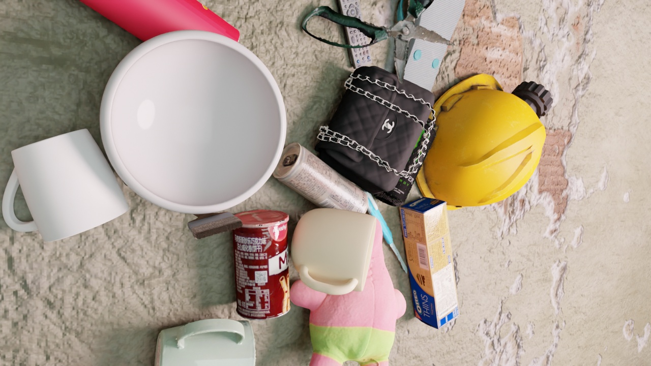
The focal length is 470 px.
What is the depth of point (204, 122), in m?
0.442
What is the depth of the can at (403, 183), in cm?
69.6
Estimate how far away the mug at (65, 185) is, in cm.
45.1
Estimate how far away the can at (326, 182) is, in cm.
62.3
